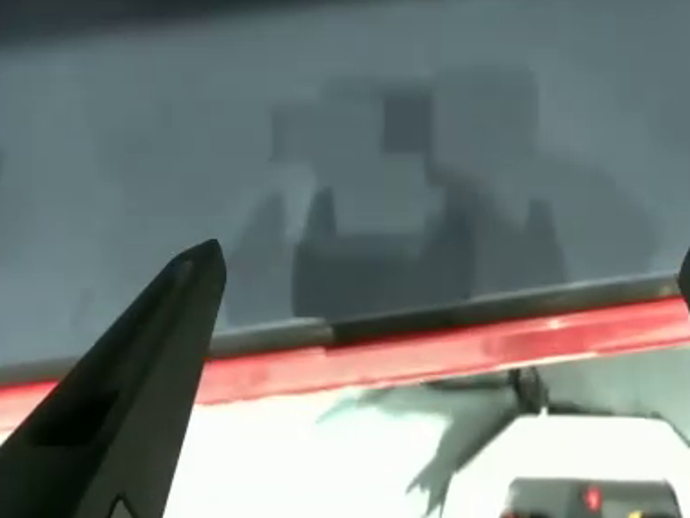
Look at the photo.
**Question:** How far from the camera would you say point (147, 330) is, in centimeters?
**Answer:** 10.5 centimeters or so.

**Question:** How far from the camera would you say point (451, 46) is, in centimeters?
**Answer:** 25.5 centimeters or so.

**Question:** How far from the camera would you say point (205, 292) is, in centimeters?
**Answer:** 12.4 centimeters or so.

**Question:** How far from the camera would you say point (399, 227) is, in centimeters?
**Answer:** 24.3 centimeters or so.

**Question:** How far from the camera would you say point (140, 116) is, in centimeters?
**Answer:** 26.2 centimeters or so.

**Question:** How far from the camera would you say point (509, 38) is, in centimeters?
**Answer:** 25.3 centimeters or so.

